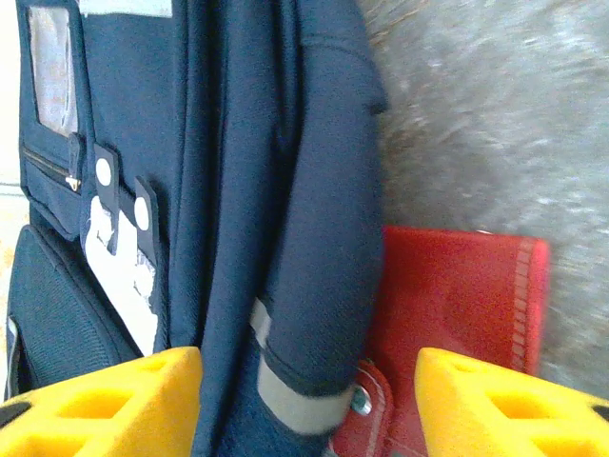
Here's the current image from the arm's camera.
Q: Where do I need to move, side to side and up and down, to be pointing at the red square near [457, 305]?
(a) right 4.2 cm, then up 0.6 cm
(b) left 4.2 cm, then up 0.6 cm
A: (a)
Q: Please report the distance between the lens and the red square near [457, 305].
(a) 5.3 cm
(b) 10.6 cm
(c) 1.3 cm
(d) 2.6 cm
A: (b)
